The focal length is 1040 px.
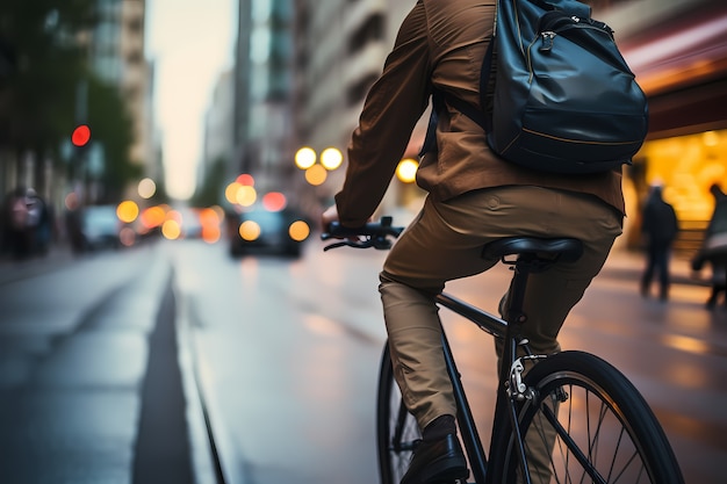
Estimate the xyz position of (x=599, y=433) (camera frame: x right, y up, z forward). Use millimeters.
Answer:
(504, -408, 2211)

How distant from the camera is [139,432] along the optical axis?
15.8ft

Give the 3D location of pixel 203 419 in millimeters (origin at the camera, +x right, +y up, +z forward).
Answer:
(-796, -886, 5172)

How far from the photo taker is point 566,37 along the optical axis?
2.26 metres

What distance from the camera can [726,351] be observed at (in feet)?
27.5

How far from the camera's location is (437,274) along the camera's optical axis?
2.51 m

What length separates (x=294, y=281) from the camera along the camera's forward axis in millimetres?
17719

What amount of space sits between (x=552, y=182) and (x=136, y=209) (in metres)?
47.0

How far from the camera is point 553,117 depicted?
2197 mm

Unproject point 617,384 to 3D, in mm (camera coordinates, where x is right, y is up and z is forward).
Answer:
(492, -277, 2010)

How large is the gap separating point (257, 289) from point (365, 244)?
12.3 metres

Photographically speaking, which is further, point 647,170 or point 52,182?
point 52,182

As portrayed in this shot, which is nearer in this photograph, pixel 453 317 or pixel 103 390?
pixel 103 390

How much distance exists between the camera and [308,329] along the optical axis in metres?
9.78

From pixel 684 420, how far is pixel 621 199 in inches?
122

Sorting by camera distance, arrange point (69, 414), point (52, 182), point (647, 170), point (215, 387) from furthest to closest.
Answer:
point (52, 182) > point (647, 170) > point (215, 387) > point (69, 414)

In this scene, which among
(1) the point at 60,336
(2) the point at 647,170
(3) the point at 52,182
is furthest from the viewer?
(3) the point at 52,182

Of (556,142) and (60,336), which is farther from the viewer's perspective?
(60,336)

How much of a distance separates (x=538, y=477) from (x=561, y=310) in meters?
0.42

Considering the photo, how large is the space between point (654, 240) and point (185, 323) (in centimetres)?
781

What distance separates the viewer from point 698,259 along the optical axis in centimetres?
1107

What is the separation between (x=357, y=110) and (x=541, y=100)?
186ft

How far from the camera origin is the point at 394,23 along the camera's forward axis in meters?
43.4
